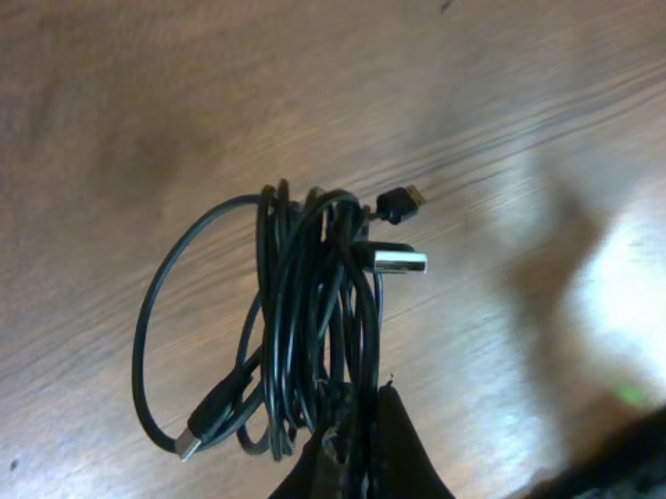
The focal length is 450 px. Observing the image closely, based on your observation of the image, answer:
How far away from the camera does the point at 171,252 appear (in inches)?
10.50

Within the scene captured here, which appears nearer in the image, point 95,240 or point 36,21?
point 36,21

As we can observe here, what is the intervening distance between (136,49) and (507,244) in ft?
0.852

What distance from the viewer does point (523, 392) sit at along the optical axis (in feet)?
1.204

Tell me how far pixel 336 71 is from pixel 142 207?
0.133 metres

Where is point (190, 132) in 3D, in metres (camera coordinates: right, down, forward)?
(-0.077, -0.064, 0.254)

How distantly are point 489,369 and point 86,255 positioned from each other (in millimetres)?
291

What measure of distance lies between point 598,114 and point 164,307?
1.046ft

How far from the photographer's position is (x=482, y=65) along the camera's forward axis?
276 mm

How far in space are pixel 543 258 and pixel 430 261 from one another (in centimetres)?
9.4

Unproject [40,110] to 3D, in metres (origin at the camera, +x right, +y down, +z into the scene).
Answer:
(-0.144, -0.069, 0.237)

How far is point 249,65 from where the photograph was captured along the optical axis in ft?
0.819

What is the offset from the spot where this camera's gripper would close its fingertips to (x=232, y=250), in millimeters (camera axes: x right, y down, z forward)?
(-68, -33, 183)

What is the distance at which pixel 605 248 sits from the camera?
1.117 feet

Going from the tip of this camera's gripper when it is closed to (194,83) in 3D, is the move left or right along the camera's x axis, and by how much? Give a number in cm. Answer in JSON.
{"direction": "left", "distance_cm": 8.1}

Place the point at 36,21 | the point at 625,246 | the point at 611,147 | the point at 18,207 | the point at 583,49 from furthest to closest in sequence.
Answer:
1. the point at 625,246
2. the point at 611,147
3. the point at 583,49
4. the point at 18,207
5. the point at 36,21

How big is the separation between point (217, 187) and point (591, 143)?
261 mm

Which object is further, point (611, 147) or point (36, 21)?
point (611, 147)

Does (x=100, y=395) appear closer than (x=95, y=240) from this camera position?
No

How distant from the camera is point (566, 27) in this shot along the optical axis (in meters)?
0.280

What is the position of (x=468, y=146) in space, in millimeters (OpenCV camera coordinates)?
(89, -68, 290)

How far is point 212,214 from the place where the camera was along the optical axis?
26.8cm

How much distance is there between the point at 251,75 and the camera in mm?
251

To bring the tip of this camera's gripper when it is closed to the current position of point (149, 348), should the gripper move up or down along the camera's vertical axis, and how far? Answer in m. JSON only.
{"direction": "down", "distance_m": 0.027}

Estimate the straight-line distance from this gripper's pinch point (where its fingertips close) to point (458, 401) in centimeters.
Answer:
28.8

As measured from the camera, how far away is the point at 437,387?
0.344 meters

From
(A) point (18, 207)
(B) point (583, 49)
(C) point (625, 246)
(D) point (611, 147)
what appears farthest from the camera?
(C) point (625, 246)
